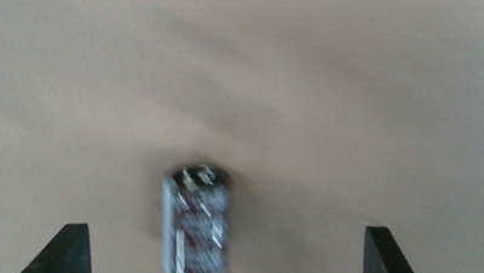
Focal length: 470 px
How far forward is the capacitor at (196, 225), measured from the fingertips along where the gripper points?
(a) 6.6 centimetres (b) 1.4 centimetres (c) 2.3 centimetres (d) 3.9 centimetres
d
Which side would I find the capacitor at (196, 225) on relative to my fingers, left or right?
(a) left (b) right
a
